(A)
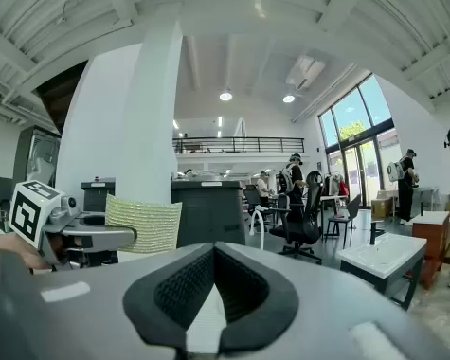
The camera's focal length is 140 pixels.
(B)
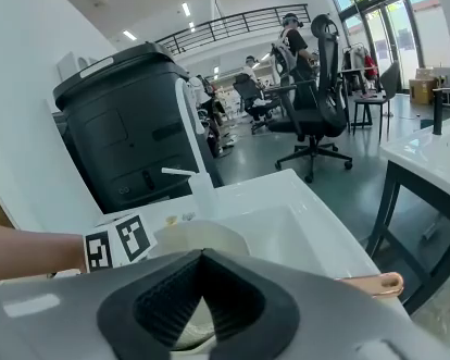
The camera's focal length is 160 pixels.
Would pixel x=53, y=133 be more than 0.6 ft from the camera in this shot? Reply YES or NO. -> YES
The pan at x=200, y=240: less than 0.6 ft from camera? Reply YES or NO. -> NO
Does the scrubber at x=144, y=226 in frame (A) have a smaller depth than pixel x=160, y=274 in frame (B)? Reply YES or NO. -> NO
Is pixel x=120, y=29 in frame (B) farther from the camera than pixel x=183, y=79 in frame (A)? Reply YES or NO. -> NO
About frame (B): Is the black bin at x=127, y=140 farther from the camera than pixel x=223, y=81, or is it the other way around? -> pixel x=223, y=81
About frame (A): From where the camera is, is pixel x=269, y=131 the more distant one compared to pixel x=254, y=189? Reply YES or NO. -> YES
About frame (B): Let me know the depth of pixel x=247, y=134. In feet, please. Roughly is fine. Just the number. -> 10
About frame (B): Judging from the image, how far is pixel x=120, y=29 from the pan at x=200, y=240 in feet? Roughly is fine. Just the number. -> 21
